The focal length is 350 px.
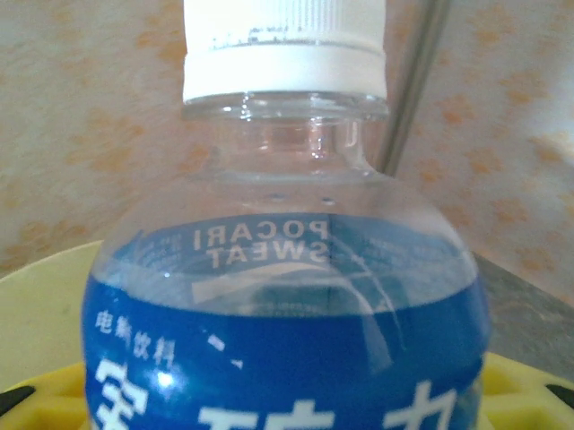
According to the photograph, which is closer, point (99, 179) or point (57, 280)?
point (57, 280)

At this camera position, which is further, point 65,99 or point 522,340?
point 522,340

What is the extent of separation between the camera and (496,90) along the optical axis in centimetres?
50.1

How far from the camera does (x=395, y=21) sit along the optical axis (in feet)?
1.520

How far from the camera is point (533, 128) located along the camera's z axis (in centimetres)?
49.2

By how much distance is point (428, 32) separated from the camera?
50.1 centimetres

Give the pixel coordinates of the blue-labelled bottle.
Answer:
(287, 359)

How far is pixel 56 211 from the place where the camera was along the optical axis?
25.6 centimetres

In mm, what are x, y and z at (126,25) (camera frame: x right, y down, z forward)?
(-100, -122, 223)

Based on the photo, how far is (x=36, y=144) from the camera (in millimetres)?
223

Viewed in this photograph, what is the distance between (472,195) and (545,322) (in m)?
0.225

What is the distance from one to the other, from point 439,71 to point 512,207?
0.248 metres

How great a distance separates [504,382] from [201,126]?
296 mm

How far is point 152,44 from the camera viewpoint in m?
0.242

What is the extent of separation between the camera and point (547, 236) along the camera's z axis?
55.1 centimetres

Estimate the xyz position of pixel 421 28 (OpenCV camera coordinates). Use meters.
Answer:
(0.200, -0.269, 0.501)

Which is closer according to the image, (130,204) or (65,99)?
(65,99)

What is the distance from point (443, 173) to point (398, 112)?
13.7 cm
